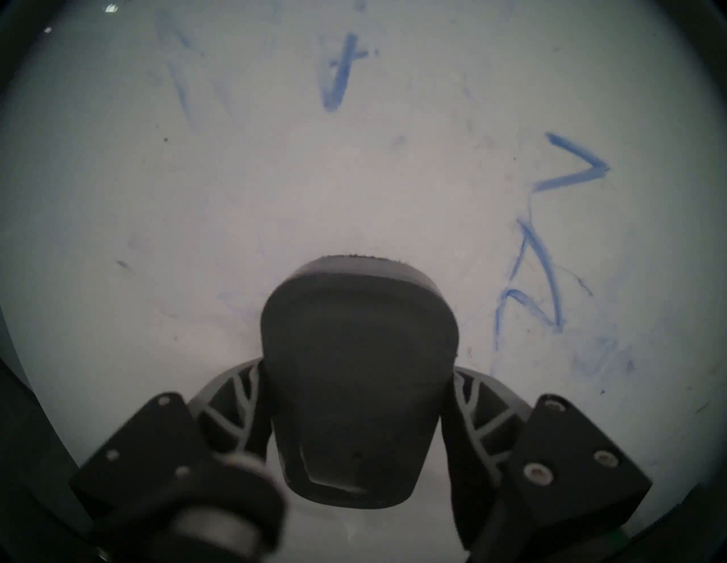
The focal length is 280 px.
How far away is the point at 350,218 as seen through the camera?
0.090 metres

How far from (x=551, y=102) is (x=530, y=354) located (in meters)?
0.093

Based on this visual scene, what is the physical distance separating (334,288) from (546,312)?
0.268ft

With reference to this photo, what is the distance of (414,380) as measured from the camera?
88 mm

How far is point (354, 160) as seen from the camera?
82mm

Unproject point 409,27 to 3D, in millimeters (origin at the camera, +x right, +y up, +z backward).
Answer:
(13, 69, -65)

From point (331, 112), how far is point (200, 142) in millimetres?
44

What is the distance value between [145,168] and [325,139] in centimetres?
6.6

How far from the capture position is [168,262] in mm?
102

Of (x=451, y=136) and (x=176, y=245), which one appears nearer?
(x=451, y=136)

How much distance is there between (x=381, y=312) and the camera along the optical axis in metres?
0.079

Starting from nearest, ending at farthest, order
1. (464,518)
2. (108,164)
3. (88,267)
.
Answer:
1. (464,518)
2. (108,164)
3. (88,267)

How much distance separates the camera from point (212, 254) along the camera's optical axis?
10.0 centimetres

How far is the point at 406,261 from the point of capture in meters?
0.095

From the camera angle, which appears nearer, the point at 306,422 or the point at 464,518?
the point at 464,518

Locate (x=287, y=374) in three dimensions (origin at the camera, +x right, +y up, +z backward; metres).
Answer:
(-0.024, -0.032, -0.090)

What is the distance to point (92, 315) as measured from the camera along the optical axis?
11.9 cm
